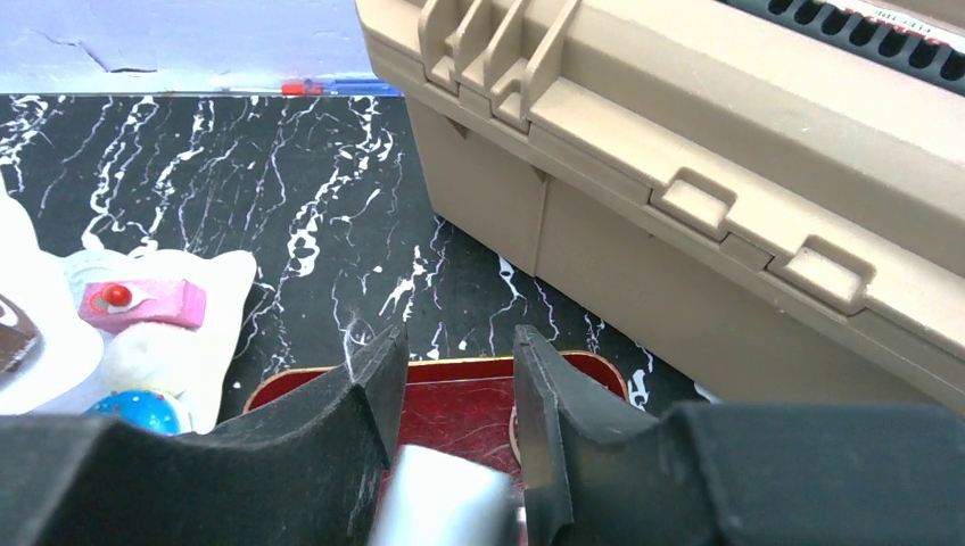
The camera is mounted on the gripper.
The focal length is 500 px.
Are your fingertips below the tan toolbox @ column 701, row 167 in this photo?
Yes.
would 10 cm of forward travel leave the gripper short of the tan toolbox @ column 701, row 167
No
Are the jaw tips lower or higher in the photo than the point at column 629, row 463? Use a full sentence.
The jaw tips are higher in the photo.
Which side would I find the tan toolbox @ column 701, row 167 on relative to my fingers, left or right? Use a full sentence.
Horizontally, the tan toolbox @ column 701, row 167 is offset from the gripper to the right.
